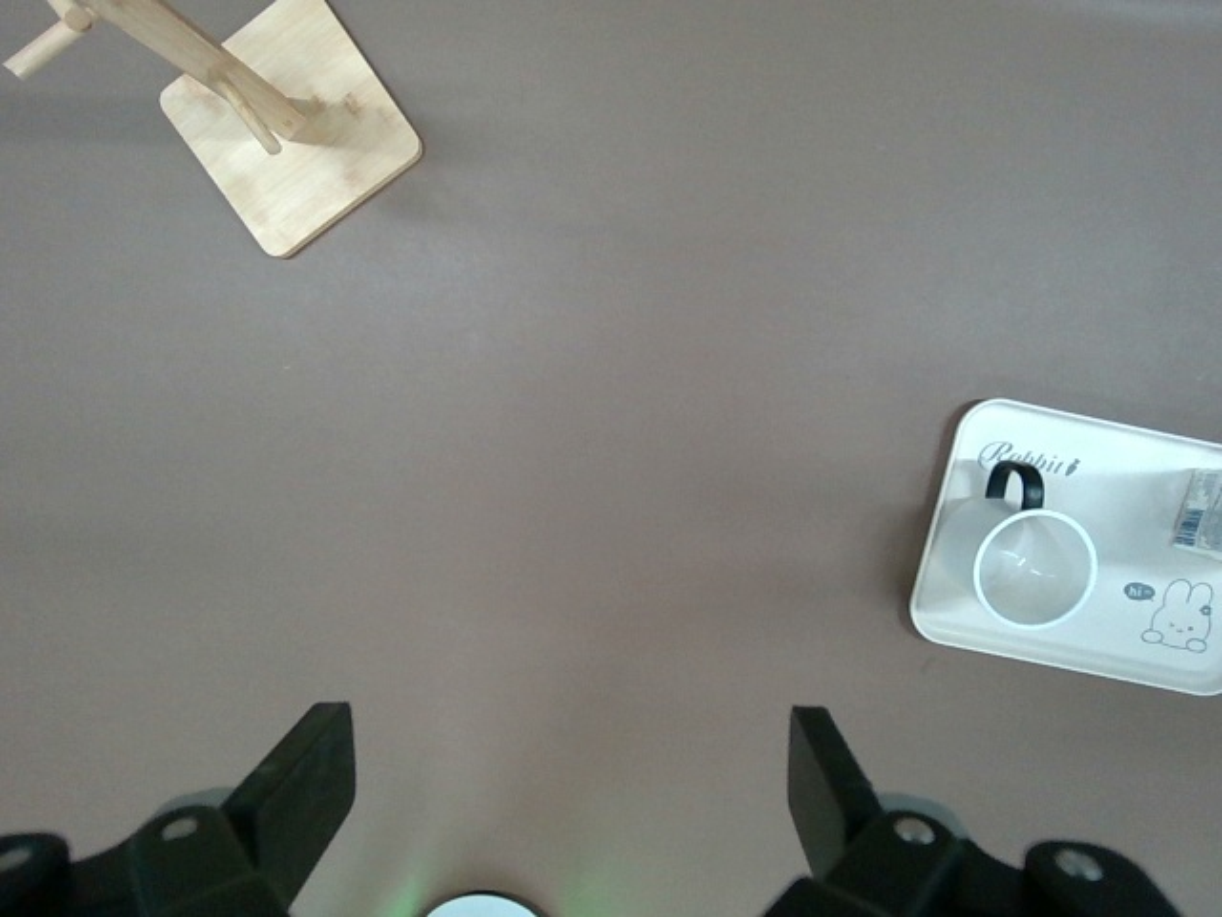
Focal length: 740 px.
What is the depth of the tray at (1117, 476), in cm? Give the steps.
Actual span ≈ 22.3 cm
Opposite edges: (1061, 668), (1111, 423)
Span in pixels = √((1111 − 1061)² + (668 − 423)²) = 250 px
Depth = focal length × actual span / span in pixels = 740 × 22.3 / 250 = 66.0 cm
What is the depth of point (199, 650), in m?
0.673
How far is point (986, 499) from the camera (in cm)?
62.7
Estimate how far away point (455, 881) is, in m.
0.700
